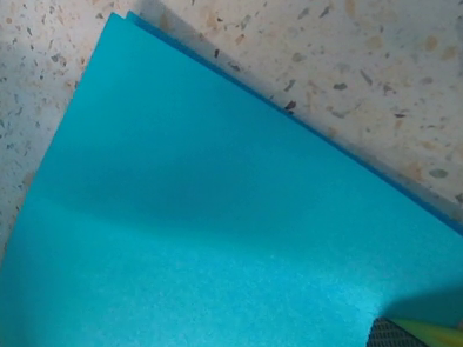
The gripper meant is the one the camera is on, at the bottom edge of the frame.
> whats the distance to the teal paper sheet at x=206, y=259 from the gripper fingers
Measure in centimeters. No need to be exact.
2 centimeters
